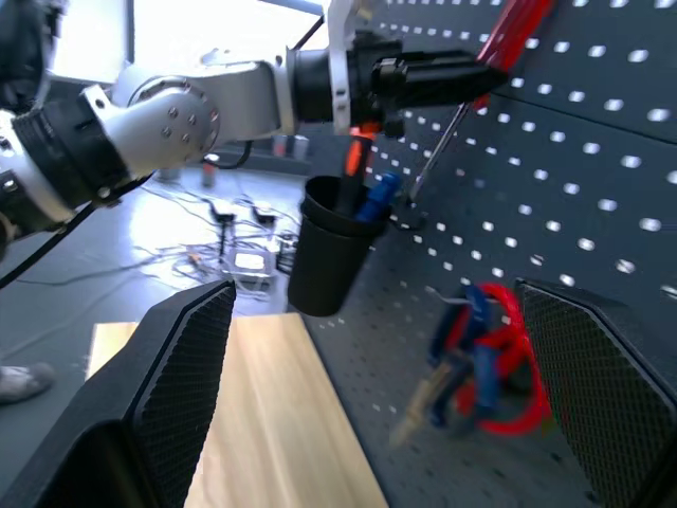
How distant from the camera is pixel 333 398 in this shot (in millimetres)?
530

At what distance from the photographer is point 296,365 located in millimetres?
570

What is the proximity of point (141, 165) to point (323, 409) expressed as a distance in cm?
36.8

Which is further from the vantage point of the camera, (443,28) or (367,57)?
(443,28)

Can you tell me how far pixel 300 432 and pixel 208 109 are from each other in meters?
0.369

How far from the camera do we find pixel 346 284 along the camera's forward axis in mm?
372

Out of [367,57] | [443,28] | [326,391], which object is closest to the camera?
[367,57]

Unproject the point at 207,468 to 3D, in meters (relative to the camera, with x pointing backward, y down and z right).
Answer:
(-0.415, 0.215, -0.125)

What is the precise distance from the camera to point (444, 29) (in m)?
0.331

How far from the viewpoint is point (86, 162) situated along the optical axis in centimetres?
24.4

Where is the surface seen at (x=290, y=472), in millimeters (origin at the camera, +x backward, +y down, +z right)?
(-430, 226, -44)

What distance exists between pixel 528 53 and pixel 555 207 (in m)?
0.100

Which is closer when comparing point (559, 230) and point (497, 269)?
point (559, 230)

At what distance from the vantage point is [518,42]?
25.5 centimetres

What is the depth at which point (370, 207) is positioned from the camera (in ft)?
1.155

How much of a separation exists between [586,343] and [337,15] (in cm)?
22.3

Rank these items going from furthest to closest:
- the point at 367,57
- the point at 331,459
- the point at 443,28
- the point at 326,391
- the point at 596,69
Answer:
the point at 326,391 → the point at 331,459 → the point at 443,28 → the point at 367,57 → the point at 596,69

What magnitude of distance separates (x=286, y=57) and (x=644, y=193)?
20.6cm

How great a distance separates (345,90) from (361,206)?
128 mm

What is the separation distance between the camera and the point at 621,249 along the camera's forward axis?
0.673 feet

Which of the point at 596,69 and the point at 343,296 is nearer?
the point at 596,69

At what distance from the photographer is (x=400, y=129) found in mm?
277

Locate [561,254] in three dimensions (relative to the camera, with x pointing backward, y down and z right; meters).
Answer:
(-0.236, 0.000, 0.129)
